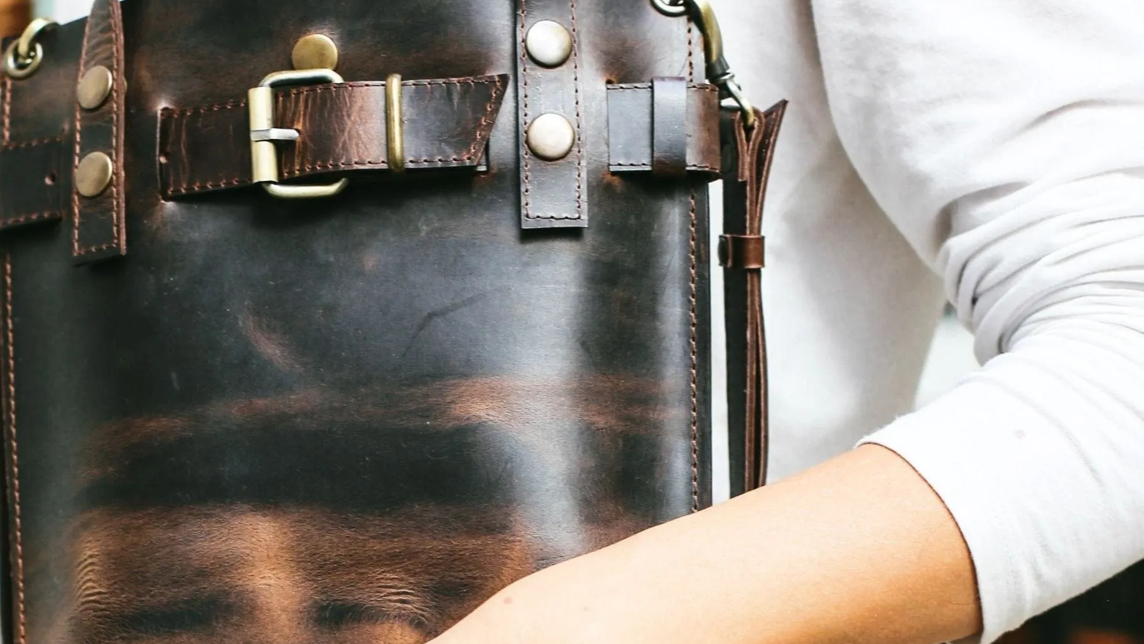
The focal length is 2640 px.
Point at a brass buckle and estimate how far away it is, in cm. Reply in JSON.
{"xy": [282, 134], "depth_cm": 77.3}
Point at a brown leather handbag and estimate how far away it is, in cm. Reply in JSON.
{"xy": [350, 371], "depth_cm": 78.0}
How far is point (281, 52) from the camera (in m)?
0.792
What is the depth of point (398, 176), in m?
0.774
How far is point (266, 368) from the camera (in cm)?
78.6
